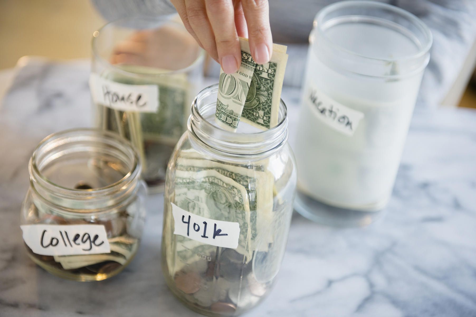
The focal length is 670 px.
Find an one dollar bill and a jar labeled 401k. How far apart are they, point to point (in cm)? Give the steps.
One dollar bill: pixel (253, 91), depth ≈ 48.2 cm
Jar labeled 401k: pixel (226, 210), depth ≈ 47.5 cm
Offset across the image ≈ 8.8 cm
Depth offset = 48.2 − 47.5 = 0.7 cm
Straight-line distance = √(offset across the image² + depth offset²) = √(8.8² + 0.7²) = 8.8 cm
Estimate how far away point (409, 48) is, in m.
0.572
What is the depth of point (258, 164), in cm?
47.9
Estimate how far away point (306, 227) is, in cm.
61.4
